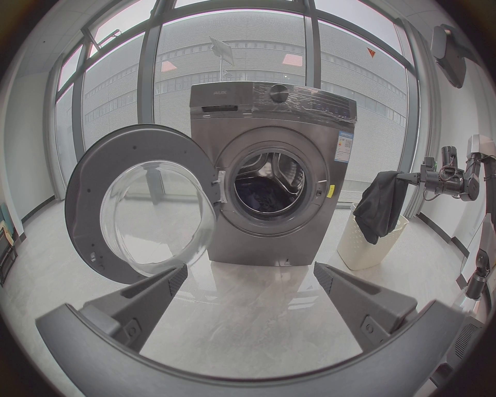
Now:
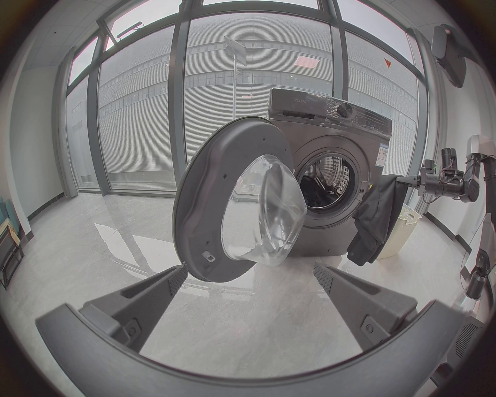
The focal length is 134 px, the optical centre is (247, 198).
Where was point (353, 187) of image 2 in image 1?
[306, 188]
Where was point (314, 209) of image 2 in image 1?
[263, 214]
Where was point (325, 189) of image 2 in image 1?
[289, 191]
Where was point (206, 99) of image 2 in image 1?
[174, 102]
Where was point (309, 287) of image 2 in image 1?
[257, 300]
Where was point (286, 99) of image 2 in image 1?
[205, 94]
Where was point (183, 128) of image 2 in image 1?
hidden
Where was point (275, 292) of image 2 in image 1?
[218, 302]
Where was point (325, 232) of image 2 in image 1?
[277, 240]
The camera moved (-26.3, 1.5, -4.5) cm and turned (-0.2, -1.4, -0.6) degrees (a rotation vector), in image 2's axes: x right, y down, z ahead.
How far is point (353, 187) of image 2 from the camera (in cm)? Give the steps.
Match in image 1: (306, 188)
Lens distortion: too large to triangulate
Depth ≈ 53.4 cm
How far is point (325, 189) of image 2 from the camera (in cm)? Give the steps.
Match in image 1: (289, 191)
Lens distortion: too large to triangulate
Depth ≈ 83.2 cm
